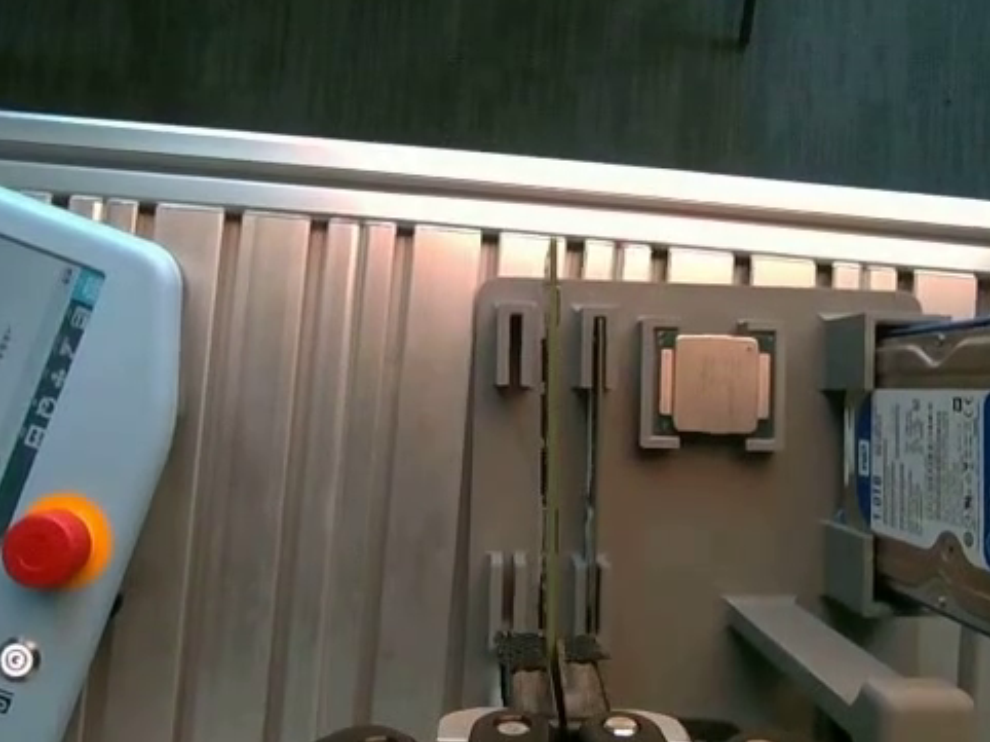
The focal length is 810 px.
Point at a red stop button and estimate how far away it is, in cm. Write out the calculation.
Location: (50, 543)
Edge pixels: (47, 510), (47, 588)
Apparent span = 588 − 510 = 78 px
Real span ≈ 2.9 cm
Distance = focal length × real span ÷ apparent span = 810 × 2.9 ÷ 78 = 30.1 cm
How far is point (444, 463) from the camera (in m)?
0.37
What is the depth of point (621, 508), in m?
0.36
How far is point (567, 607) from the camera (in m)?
0.35
